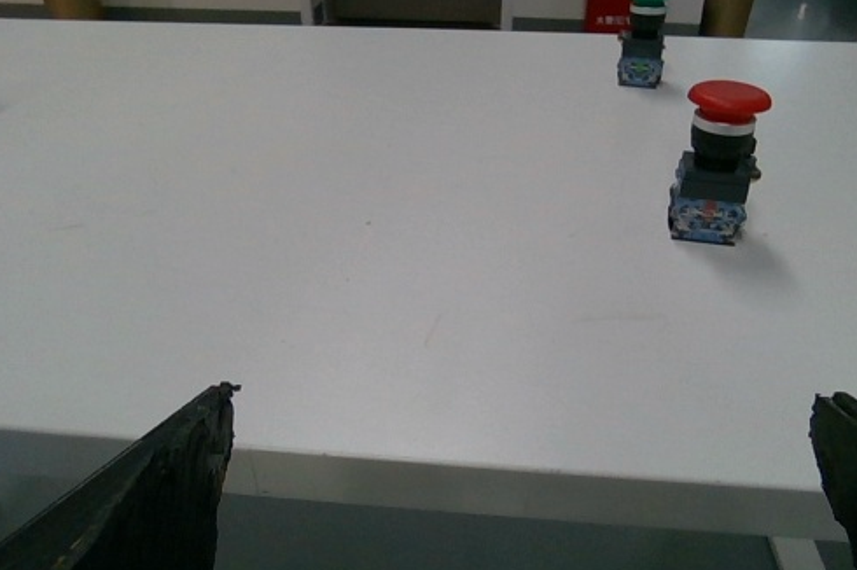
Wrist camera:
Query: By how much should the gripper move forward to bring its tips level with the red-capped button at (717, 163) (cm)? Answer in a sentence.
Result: In the gripper's forward direction, the gap from the tips to the red-capped button at (717, 163) measures 23.4 centimetres.
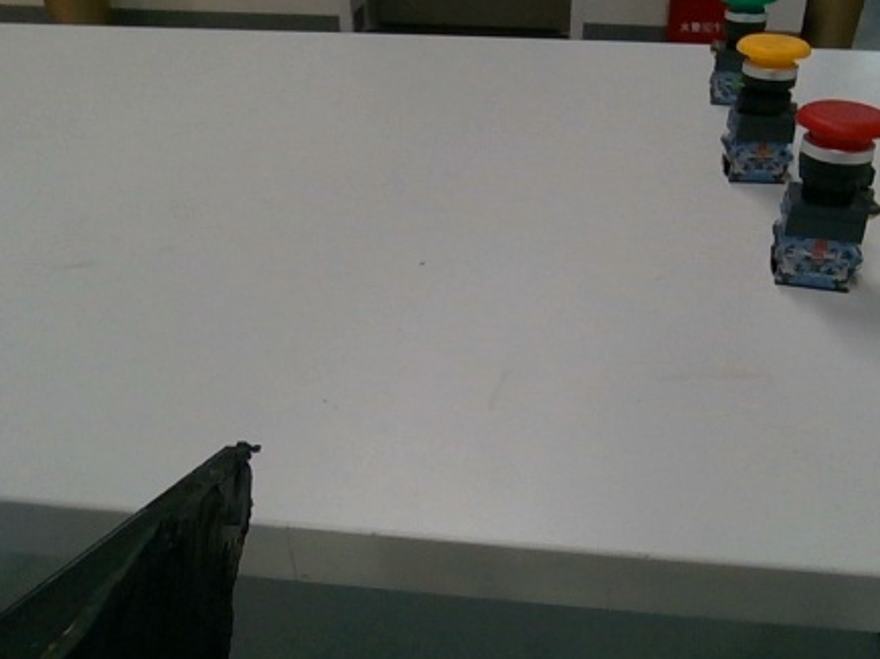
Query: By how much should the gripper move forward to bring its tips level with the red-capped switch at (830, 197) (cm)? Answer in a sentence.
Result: In the gripper's forward direction, the gap from the tips to the red-capped switch at (830, 197) measures 23.1 centimetres.
